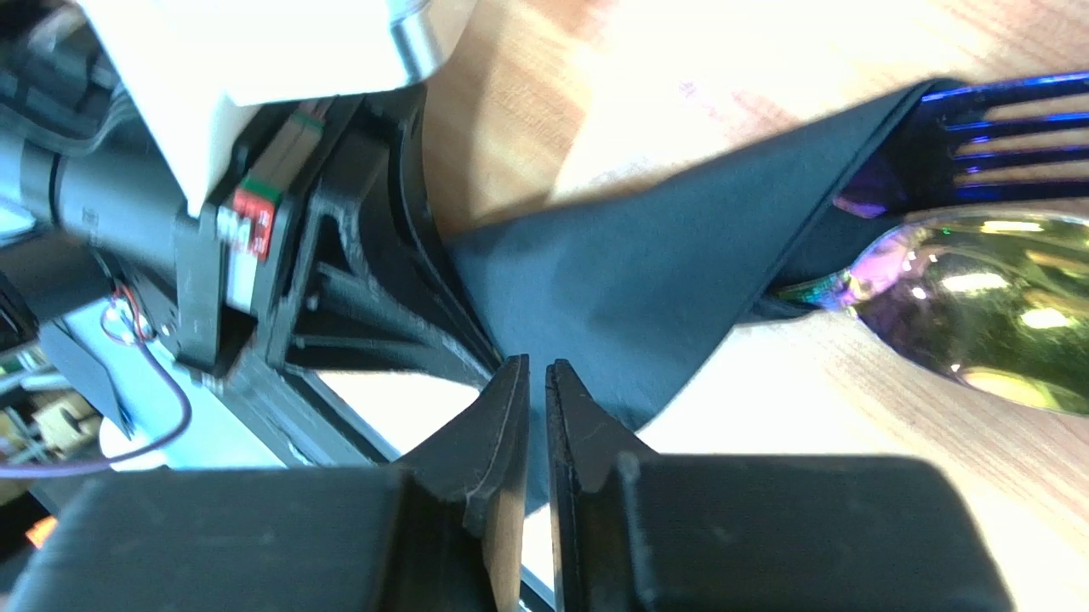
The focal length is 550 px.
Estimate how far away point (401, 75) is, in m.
0.09
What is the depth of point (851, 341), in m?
0.14
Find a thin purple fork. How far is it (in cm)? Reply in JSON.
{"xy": [909, 177], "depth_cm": 11.3}
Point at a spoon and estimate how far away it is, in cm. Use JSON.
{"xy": [966, 287], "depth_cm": 11.2}
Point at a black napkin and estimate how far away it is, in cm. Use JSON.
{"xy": [614, 283], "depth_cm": 16.5}
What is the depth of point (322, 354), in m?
0.19
